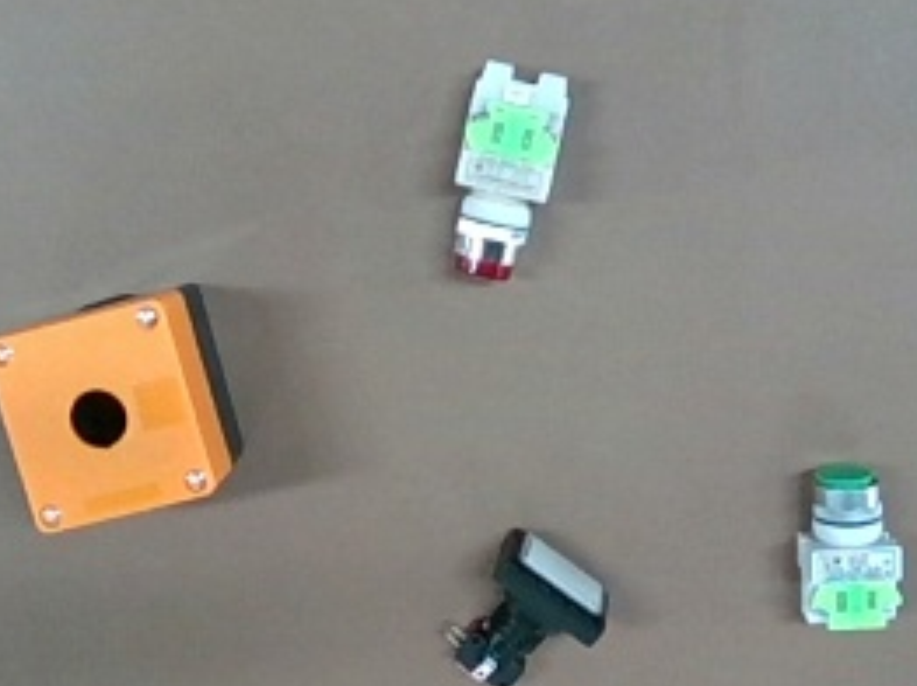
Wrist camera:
The real width of the orange box is roughly 0.080 m.
The range from the camera to the orange box is 0.517 m.
